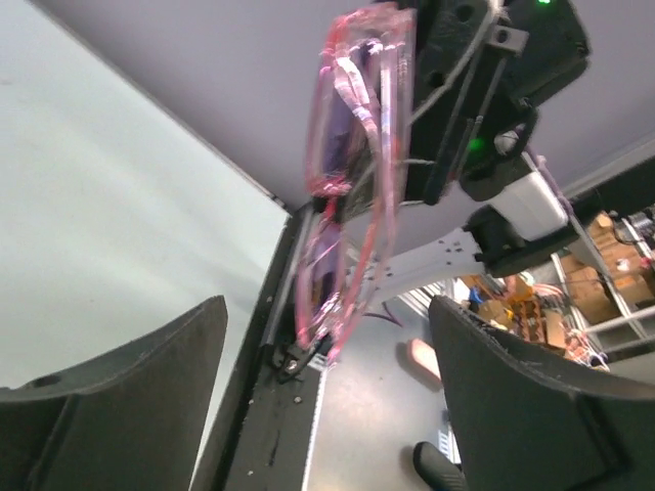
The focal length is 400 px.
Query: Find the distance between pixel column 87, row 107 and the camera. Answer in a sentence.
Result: From the viewpoint of this photo, pixel column 87, row 107 is 61.3 cm away.
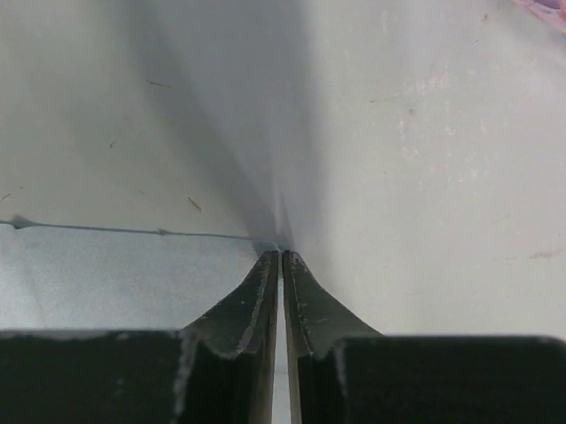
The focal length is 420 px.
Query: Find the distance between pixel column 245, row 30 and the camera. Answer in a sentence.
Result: From the viewpoint of this photo, pixel column 245, row 30 is 12.1 cm away.
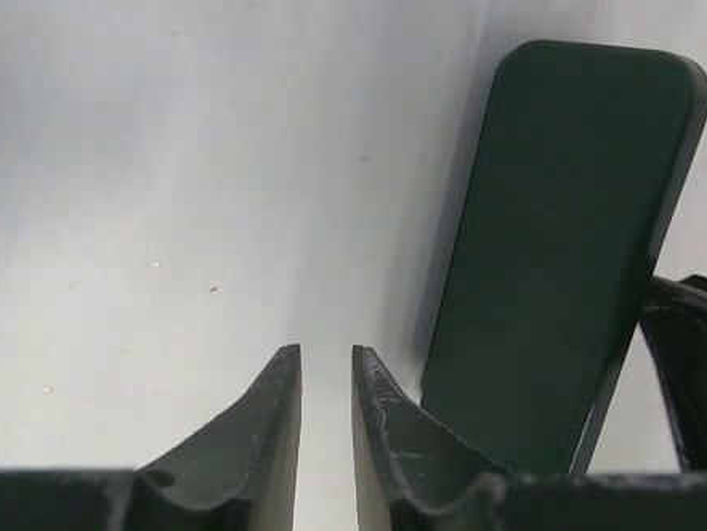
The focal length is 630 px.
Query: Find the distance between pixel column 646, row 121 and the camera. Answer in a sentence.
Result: From the viewpoint of this photo, pixel column 646, row 121 is 18.6 cm away.
